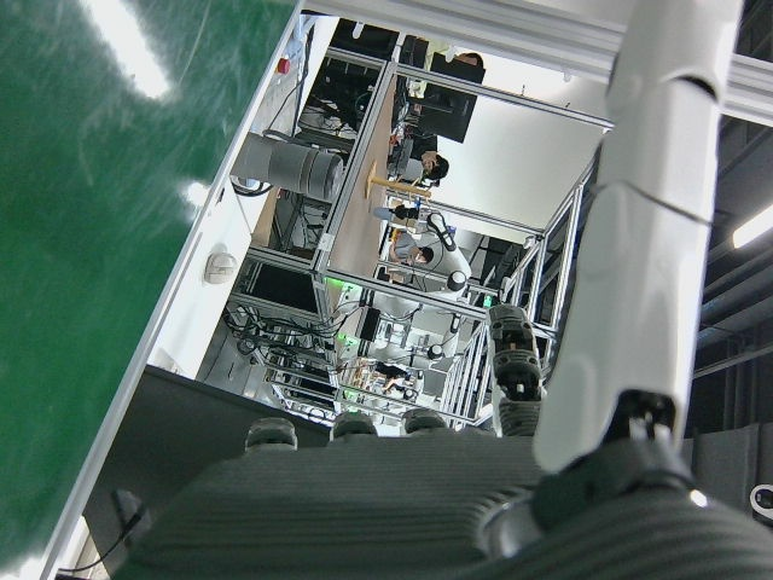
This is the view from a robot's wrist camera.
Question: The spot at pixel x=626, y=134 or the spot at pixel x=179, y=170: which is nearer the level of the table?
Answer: The one that's lower is the spot at pixel x=179, y=170.

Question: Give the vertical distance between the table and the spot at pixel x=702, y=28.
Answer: The spot at pixel x=702, y=28 is 15.1 centimeters above the table.

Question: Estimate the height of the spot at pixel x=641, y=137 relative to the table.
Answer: The spot at pixel x=641, y=137 is 14.2 centimeters above the table.

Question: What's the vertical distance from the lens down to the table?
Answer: The lens's height over the table is 11.7 centimeters.

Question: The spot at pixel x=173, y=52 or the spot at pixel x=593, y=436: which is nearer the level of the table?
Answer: Of the spot at pixel x=173, y=52 and the spot at pixel x=593, y=436, the spot at pixel x=173, y=52 is lower.

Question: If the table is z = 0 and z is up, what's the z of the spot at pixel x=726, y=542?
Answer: Measured up from the table, the spot at pixel x=726, y=542 is at 16.2 centimeters.

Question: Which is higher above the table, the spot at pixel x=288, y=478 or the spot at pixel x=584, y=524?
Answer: Of the spot at pixel x=288, y=478 and the spot at pixel x=584, y=524, the spot at pixel x=584, y=524 is higher.

